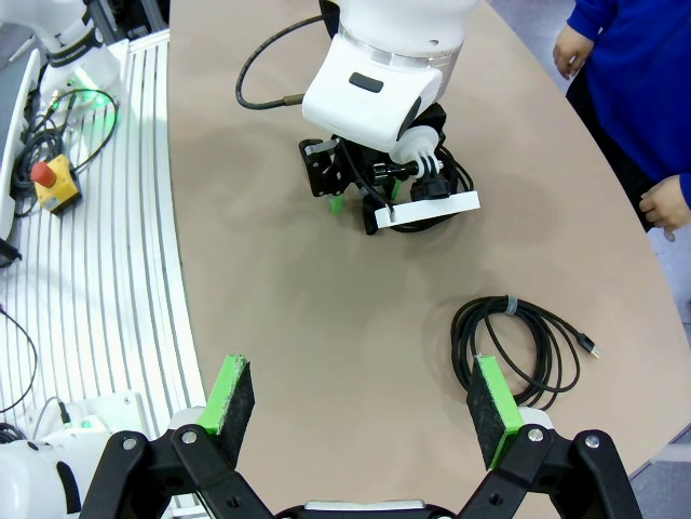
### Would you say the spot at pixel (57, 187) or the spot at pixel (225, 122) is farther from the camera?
spot at pixel (57, 187)

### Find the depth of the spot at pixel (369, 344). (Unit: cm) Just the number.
38.7

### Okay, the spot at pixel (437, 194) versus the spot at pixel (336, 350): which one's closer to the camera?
spot at pixel (437, 194)

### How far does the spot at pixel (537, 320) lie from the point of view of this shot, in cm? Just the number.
38.1

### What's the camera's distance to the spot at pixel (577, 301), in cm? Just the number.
40.4

